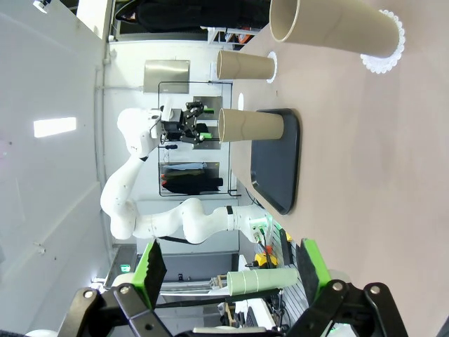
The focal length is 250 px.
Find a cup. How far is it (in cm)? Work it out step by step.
Position in the image: (237, 126)
Edges: (250, 111), (250, 140)
Span in pixels = 140 − 111 = 29 px
Actual span ≈ 7.2 cm
Depth = focal length × actual span ÷ span in pixels = 250 × 7.2 ÷ 29 = 62.1 cm
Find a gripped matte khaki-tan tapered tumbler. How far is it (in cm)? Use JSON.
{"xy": [345, 24], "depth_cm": 21.7}
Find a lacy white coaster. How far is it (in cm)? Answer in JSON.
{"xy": [377, 64], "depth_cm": 28.9}
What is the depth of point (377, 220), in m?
0.313
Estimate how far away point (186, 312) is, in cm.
314.3
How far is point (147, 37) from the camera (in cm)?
384.0
